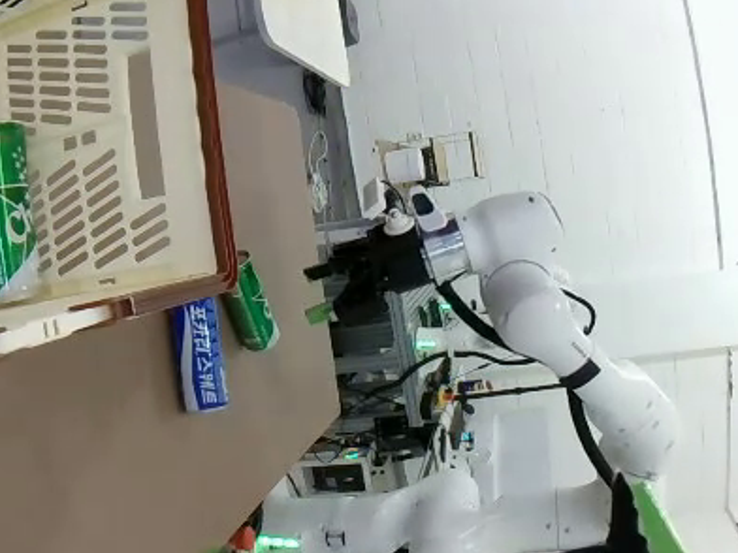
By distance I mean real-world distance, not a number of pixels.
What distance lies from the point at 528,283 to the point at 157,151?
52.0 cm

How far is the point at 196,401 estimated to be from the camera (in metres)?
0.73

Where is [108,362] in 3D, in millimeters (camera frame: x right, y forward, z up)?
(-253, 627, -79)

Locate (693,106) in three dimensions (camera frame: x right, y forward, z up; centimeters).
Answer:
(205.7, 395.5, 112.8)

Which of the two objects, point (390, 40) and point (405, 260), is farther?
point (390, 40)

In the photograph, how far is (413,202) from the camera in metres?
0.86

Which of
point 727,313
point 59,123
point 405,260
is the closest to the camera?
point 59,123

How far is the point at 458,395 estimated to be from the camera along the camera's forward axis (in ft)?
10.67

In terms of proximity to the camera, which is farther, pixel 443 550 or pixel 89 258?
pixel 443 550

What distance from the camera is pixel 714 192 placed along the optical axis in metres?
4.01

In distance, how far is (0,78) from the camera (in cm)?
48.8

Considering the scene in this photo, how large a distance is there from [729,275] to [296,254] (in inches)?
149.70

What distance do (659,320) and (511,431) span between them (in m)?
1.45

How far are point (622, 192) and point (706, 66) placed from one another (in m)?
1.02

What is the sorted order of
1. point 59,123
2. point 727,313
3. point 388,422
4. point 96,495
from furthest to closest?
1. point 727,313
2. point 388,422
3. point 96,495
4. point 59,123

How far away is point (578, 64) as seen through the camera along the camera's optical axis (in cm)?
412.7

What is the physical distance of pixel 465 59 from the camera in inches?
170.46

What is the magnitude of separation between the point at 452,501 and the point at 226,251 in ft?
2.52

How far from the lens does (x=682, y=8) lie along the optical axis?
12.664 ft

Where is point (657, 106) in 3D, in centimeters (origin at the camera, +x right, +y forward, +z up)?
(182.9, 402.5, 112.0)

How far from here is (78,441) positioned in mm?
561

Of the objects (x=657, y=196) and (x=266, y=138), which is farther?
(x=657, y=196)

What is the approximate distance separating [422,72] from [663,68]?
62.18 inches
